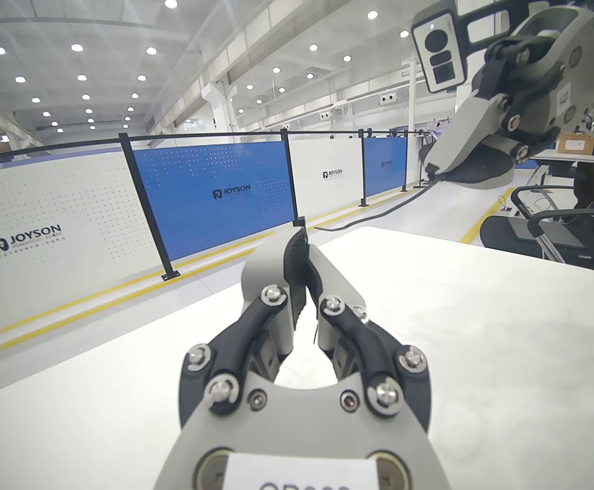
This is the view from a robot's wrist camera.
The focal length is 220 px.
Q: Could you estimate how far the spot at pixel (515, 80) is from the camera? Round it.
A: I'd estimate 0.11 meters.
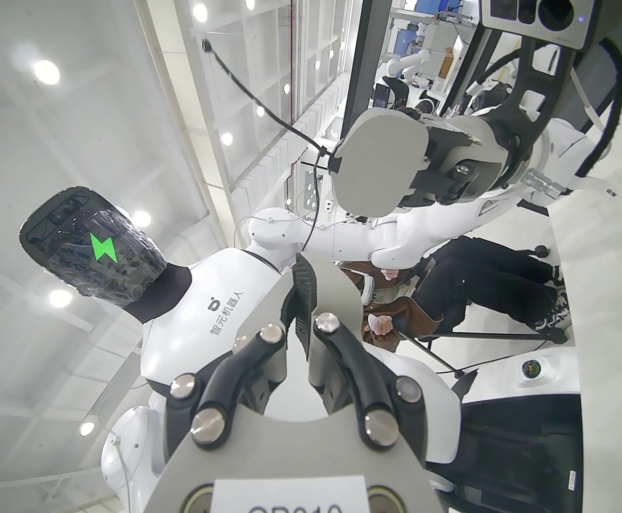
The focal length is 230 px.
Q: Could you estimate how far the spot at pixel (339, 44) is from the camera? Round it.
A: I'd estimate 4.67 meters.
